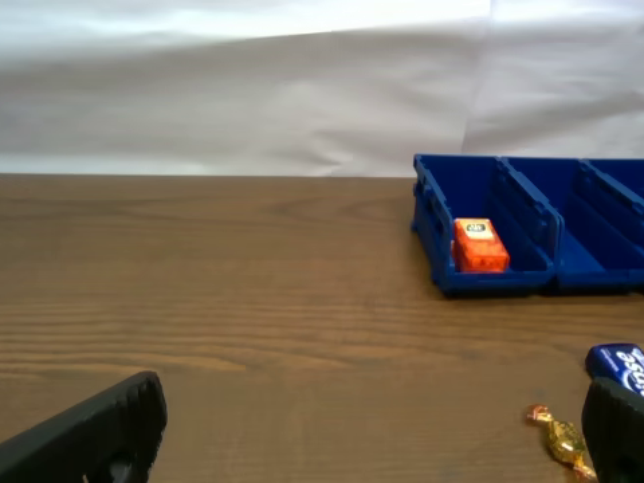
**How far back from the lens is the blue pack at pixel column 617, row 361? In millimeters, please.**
312

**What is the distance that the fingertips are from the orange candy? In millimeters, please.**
313

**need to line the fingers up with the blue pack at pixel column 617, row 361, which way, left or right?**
right

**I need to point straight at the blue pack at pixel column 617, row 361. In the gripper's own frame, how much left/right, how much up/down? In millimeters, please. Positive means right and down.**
[171, 142]

